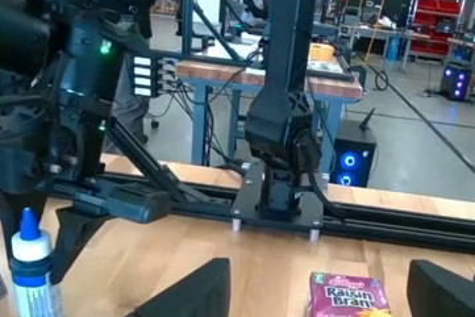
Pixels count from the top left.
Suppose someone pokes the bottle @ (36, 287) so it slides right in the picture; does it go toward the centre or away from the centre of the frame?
toward the centre

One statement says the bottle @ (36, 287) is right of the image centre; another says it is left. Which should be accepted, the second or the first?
the second

